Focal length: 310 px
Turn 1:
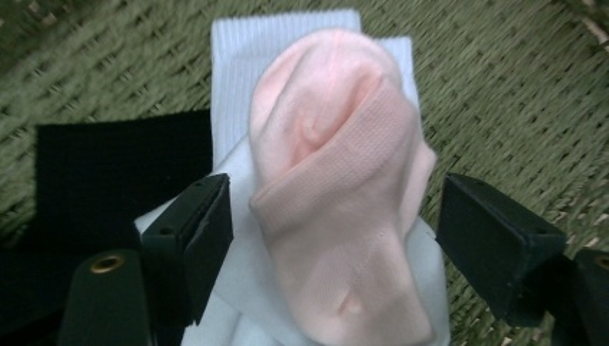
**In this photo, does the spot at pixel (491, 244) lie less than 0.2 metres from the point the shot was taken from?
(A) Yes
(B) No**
A

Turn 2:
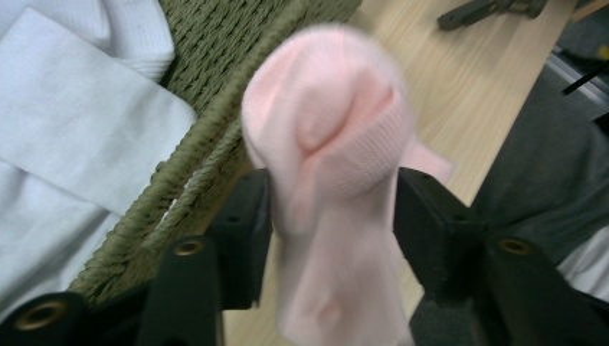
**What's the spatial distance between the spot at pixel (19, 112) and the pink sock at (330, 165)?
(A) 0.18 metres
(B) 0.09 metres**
A

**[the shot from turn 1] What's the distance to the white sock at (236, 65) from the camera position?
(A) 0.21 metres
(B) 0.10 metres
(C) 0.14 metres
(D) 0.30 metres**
C

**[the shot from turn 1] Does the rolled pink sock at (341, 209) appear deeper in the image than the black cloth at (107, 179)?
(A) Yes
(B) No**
B

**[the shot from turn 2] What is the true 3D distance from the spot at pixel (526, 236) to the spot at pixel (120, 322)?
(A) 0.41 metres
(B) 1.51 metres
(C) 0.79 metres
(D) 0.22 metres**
A

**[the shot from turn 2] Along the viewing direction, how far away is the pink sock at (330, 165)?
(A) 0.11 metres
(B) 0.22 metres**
A

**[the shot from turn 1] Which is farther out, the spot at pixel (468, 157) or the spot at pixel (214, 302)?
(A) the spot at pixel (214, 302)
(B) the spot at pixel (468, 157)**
B

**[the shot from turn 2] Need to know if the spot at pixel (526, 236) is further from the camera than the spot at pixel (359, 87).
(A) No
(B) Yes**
B

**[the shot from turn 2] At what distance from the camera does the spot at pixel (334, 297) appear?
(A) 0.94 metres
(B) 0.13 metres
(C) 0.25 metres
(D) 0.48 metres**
B

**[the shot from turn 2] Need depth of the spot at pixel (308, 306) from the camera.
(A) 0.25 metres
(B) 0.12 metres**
B

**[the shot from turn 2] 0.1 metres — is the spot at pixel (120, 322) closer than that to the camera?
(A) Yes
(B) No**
A

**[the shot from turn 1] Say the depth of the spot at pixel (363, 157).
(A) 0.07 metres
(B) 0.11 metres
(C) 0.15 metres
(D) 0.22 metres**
B

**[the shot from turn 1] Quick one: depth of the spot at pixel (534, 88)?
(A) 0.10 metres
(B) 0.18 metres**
B

